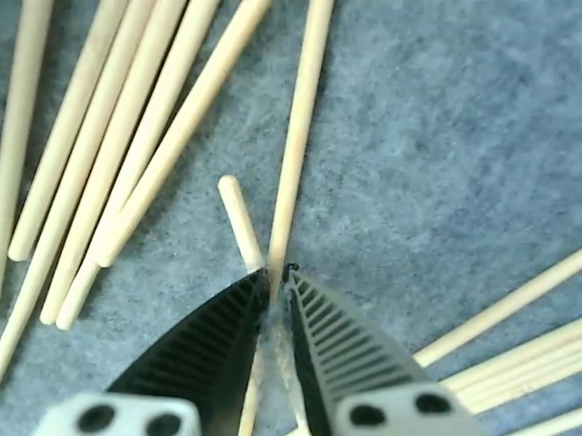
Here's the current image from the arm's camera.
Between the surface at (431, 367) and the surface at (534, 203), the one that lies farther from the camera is the surface at (431, 367).
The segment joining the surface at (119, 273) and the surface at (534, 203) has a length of 0.13 metres.
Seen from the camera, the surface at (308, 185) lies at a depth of 0.12 metres.
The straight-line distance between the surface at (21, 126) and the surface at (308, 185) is 0.08 metres.
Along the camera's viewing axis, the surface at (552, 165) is 0.12 metres out.
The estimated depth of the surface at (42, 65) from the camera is 0.11 metres.
